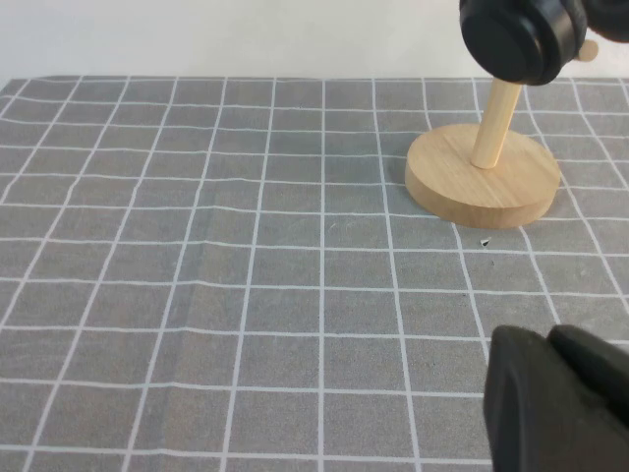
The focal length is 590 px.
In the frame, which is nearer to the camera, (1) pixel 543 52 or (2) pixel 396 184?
(1) pixel 543 52

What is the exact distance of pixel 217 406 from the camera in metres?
0.325

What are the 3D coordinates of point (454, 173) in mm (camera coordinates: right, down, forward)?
(115, -55, 470)

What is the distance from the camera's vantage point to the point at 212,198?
0.476 meters

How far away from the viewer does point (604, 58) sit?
601mm

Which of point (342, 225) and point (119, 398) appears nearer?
point (119, 398)

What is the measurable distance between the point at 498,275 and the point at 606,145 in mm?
218

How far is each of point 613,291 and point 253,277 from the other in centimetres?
23.9

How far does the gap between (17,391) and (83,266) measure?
10.4 centimetres

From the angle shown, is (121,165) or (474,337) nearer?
(474,337)

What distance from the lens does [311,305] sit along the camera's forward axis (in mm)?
384

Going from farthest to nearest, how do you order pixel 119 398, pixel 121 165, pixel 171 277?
1. pixel 121 165
2. pixel 171 277
3. pixel 119 398

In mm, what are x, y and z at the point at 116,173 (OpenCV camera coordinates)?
(-161, -59, 502)

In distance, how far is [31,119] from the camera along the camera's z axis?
1.870 ft

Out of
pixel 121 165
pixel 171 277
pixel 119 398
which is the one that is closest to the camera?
pixel 119 398

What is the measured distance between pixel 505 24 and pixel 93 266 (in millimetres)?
303

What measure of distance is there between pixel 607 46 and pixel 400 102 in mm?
212

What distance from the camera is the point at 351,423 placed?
0.318 m

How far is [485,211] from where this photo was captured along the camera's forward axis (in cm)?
43.8

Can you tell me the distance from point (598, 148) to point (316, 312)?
1.046ft

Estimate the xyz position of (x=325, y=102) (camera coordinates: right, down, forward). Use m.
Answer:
(0.017, -0.141, 0.594)

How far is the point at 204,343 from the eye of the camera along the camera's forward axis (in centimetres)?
36.0

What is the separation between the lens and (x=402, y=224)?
17.66 inches
